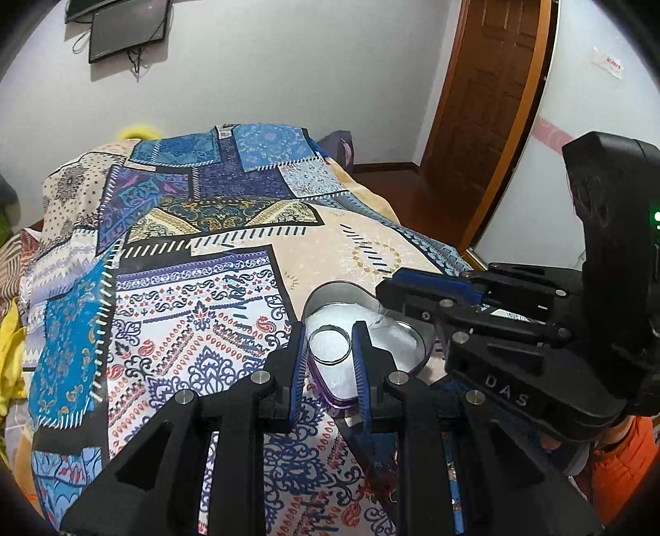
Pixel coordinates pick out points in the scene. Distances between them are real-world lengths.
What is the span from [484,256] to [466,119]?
109.9 centimetres

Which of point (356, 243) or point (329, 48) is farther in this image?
point (329, 48)

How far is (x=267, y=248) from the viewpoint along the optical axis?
0.260 m

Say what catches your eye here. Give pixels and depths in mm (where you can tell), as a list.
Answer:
- heart-shaped purple tin (421, 355): 159 mm
- patchwork bedspread (197, 313): 195 mm
- wooden door (491, 103): 1201 mm
- silver ring (330, 349)

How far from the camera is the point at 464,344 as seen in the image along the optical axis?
84 millimetres

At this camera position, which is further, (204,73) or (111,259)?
(204,73)

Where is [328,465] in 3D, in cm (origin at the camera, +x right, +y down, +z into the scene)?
(-0.1, 12.8, 12.6)

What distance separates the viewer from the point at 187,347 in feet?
0.567

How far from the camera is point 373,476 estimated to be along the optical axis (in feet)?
0.398

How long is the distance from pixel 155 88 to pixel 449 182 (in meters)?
2.065

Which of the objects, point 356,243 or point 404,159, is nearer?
point 356,243

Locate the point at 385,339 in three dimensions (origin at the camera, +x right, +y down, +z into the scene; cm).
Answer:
(3.9, 5.2, 17.2)

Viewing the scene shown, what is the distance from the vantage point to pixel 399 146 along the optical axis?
187.6 centimetres

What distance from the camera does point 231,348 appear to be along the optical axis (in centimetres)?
18.6

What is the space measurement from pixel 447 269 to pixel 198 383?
0.276 meters

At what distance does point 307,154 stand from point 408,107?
4.960 feet

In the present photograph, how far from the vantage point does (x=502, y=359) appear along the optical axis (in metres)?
0.076

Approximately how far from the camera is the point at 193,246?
237 mm
